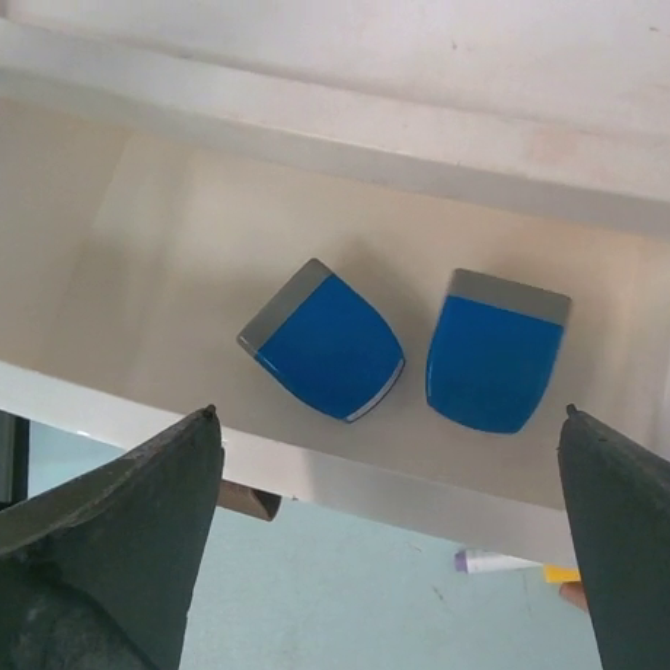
Down or up in the picture: which way must the drawer located at (115, 239) go to end up at the blue eraser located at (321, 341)? Answer: down
Versus the drawer located at (115, 239), is the blue eraser further right or further left in the image? Answer: right
Is advancing the gripper 200 millimeters too little to take its fingertips up to the drawer located at (115, 239)? Answer: no
